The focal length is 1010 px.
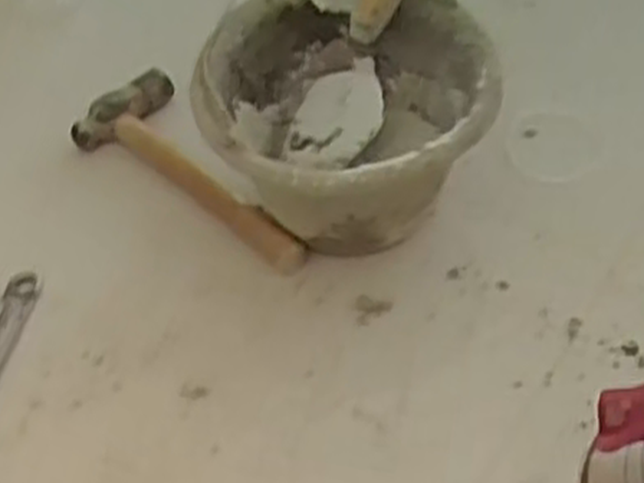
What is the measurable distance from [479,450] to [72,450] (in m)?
0.329

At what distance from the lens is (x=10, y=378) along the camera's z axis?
87.5 cm

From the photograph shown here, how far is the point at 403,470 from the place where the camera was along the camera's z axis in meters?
0.791

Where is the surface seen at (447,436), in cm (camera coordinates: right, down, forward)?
(10.1, 15.7, 81.4)

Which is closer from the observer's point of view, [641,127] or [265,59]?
[265,59]

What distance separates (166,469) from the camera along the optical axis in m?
0.811

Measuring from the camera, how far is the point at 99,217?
0.968 m

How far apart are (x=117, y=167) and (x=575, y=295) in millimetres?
461

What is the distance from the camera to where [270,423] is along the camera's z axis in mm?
829

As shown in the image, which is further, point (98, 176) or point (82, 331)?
point (98, 176)

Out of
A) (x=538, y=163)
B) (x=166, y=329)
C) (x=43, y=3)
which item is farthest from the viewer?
(x=43, y=3)

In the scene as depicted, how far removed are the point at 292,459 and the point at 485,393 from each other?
0.167m

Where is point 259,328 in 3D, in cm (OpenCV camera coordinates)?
(-5.5, 7.6, 88.8)

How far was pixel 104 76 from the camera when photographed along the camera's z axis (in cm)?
119.7

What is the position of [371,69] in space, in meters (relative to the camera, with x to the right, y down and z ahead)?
(0.045, -0.155, 0.913)

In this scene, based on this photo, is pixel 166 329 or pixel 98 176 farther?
pixel 98 176

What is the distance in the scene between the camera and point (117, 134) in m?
1.027

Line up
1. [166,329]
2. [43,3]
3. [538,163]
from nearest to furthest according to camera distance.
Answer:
[166,329] → [538,163] → [43,3]

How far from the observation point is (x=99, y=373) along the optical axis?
87.9cm

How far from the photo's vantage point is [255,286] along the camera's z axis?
3.010 feet

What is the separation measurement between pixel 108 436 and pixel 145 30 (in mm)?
450

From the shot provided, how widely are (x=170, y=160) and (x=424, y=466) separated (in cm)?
40.7

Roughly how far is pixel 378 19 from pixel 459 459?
15.55 inches
